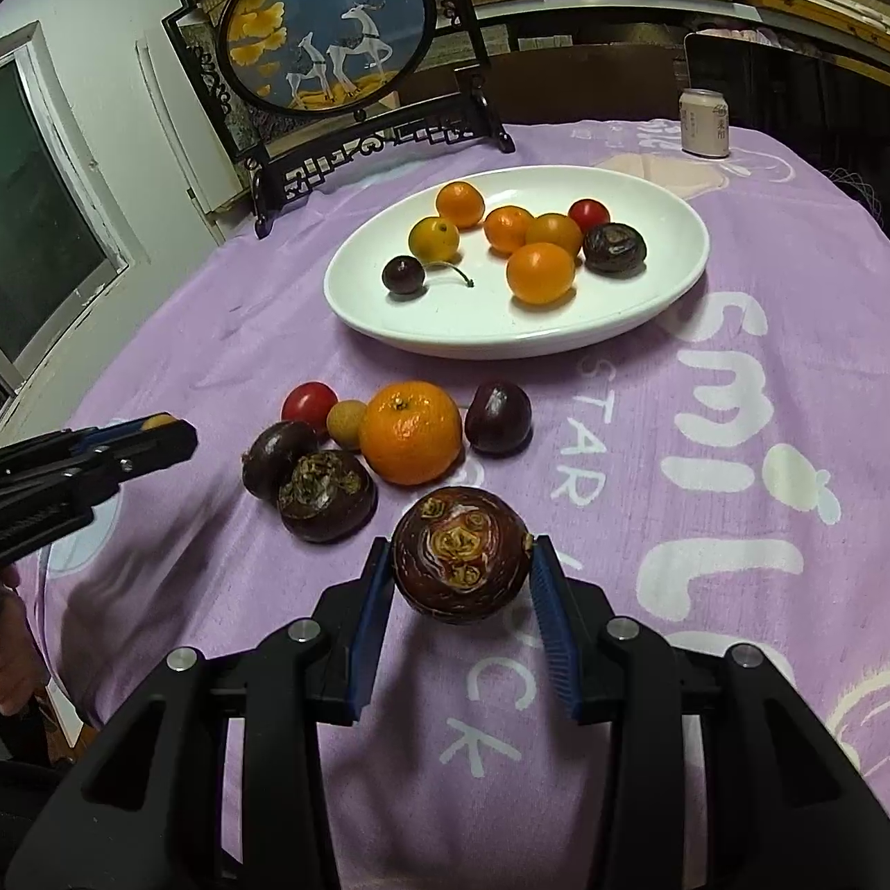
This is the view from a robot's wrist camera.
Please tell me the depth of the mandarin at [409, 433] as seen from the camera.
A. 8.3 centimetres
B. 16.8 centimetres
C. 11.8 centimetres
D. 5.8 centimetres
B
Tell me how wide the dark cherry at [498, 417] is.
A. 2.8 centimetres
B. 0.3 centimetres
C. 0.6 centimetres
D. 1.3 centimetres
A
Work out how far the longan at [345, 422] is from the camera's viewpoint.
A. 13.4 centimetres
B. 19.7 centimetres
B
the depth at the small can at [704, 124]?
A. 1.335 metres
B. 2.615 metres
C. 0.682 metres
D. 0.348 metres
D
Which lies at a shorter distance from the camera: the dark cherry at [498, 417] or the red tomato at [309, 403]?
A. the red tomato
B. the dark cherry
B
